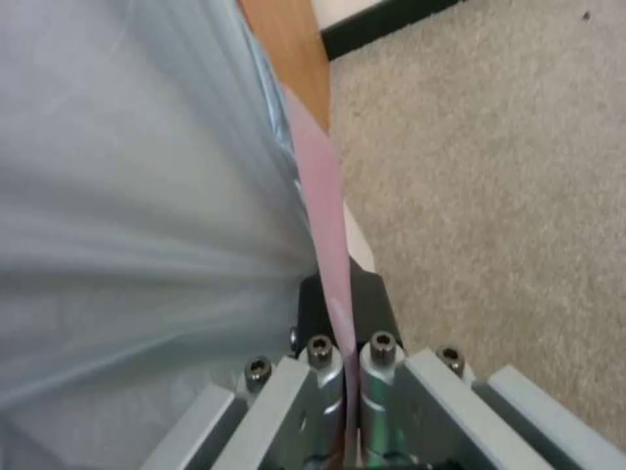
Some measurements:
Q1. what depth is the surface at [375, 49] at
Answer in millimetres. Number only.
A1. 654

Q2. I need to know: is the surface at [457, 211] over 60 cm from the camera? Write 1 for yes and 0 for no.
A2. 0

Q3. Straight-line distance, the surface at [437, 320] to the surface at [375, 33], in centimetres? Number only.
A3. 51.2

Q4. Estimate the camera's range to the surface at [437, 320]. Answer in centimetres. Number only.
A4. 35.2

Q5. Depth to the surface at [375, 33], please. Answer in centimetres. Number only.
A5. 67.7

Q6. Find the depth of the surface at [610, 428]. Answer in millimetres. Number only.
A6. 262

